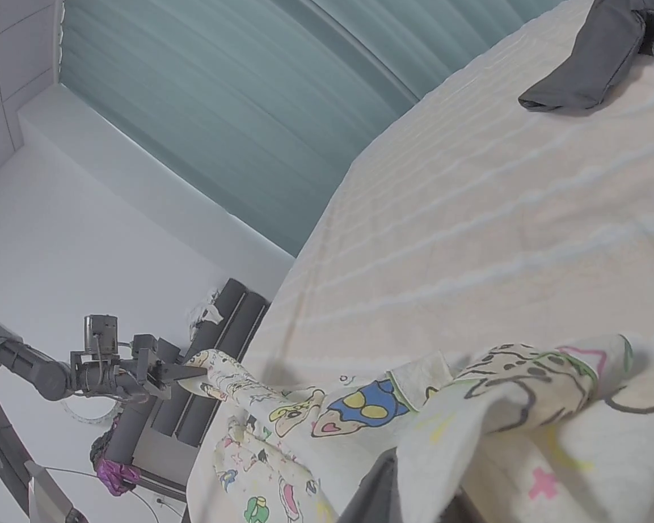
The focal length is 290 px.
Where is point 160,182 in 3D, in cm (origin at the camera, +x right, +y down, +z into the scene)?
(-130.9, -61.7, 221.4)

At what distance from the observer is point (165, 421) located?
171.0 cm

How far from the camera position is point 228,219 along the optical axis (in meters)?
2.395

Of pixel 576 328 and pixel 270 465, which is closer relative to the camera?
pixel 576 328

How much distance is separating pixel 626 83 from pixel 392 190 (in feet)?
1.426

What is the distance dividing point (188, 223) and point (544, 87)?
237.1 cm

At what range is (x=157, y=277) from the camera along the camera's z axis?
6.847 ft

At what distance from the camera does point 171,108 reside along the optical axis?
1819 mm

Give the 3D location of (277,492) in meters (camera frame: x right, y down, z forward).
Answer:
(-0.062, 0.227, 0.248)

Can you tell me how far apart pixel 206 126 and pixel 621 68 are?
2.114 m

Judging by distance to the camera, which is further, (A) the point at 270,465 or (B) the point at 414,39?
(B) the point at 414,39

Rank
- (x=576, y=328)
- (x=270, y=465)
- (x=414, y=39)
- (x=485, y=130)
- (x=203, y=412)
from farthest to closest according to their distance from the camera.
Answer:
(x=203, y=412)
(x=414, y=39)
(x=485, y=130)
(x=270, y=465)
(x=576, y=328)

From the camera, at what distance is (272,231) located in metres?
2.428

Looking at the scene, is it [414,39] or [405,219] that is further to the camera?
[414,39]

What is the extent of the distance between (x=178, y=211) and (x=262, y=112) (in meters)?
1.042

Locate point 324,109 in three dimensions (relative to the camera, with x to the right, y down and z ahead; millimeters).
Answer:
(-40, -811, 1524)

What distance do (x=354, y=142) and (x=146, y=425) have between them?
2264 mm

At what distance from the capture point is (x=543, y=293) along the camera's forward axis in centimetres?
15.5

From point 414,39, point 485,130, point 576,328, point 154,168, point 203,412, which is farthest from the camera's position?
point 154,168

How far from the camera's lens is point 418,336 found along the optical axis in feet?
0.792

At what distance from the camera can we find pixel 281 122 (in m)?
1.682

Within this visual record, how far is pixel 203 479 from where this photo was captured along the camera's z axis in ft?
1.710

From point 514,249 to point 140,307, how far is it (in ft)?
7.736
